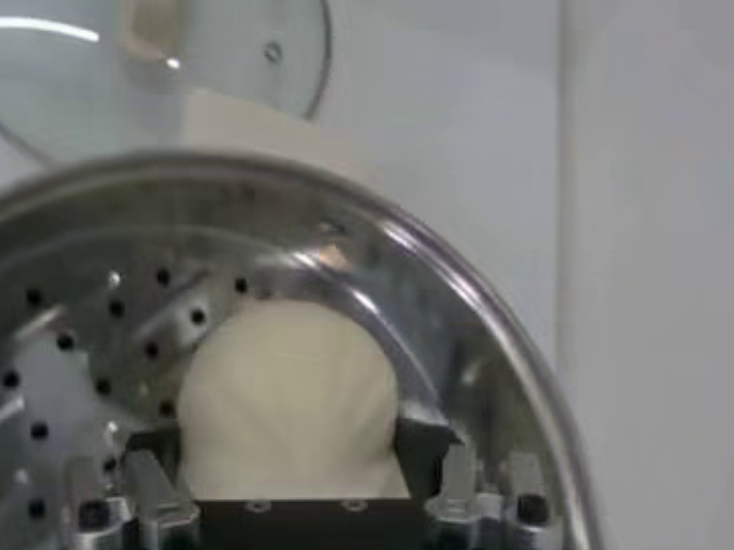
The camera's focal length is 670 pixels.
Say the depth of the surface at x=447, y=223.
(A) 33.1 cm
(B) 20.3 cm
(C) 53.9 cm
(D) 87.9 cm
(C) 53.9 cm

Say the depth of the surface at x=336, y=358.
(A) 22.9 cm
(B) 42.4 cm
(A) 22.9 cm

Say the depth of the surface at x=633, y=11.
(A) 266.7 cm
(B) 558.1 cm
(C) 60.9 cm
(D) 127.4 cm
(C) 60.9 cm

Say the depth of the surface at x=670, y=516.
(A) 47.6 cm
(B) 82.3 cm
(A) 47.6 cm

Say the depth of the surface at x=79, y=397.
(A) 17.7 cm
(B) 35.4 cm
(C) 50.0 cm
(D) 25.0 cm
(D) 25.0 cm

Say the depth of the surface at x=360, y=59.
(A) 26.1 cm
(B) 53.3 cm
(B) 53.3 cm

